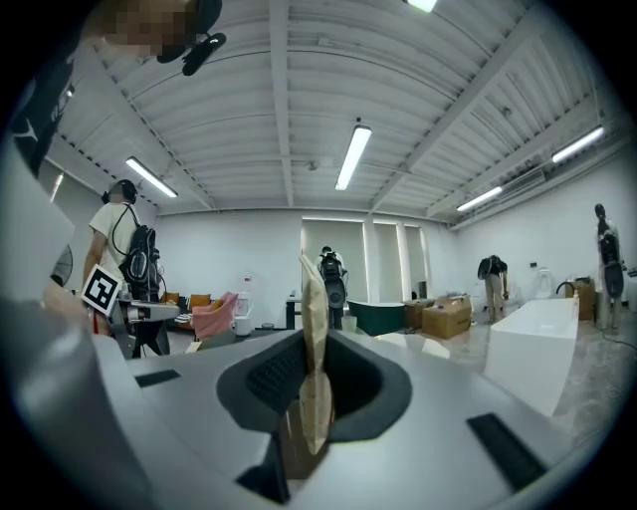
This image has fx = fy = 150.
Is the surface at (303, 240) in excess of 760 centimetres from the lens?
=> No
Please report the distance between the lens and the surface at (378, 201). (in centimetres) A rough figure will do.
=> About 309 centimetres
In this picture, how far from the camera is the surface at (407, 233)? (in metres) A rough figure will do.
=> About 3.92 metres
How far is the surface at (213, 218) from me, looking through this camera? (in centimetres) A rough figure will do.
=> About 312 centimetres
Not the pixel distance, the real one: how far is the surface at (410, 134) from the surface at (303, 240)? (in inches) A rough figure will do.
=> About 111 inches
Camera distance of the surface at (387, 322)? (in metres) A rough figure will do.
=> About 2.68 metres
